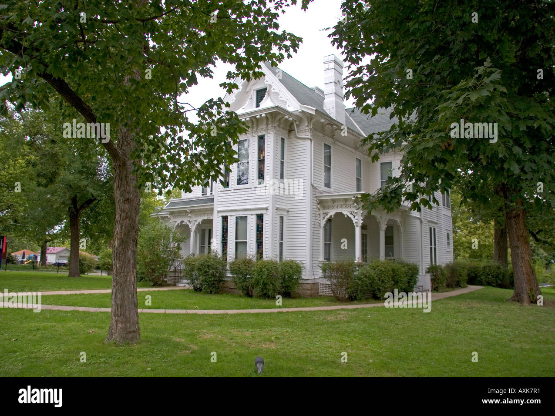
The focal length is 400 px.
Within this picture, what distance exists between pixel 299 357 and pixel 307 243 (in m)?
10.2

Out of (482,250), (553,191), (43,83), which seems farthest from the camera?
(482,250)

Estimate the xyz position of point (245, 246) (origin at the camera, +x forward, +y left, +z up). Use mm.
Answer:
(17273, 1406, -1700)

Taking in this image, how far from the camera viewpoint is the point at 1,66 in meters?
6.54

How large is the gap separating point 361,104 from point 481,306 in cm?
1002

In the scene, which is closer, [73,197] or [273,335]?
[273,335]

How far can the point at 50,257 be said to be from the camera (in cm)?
7822

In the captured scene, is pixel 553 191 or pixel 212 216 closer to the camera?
pixel 553 191

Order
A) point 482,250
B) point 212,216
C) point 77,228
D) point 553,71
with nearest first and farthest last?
point 553,71
point 212,216
point 77,228
point 482,250

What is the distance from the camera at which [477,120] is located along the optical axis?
492cm

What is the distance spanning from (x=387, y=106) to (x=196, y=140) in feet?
11.9

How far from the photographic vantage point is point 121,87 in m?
6.33

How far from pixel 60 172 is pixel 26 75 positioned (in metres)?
20.6

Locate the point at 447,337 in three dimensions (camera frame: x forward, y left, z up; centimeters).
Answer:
(853, -368, -279)

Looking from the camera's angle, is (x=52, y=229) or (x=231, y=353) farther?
(x=52, y=229)

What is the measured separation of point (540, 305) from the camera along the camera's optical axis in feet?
48.9

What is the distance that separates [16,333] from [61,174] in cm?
1755

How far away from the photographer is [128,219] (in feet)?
23.8

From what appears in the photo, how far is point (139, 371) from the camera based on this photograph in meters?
5.66

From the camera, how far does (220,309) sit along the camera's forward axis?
1228cm

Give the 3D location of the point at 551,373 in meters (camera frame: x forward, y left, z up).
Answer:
(5.99, -4.16, -2.51)

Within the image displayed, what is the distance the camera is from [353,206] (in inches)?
639
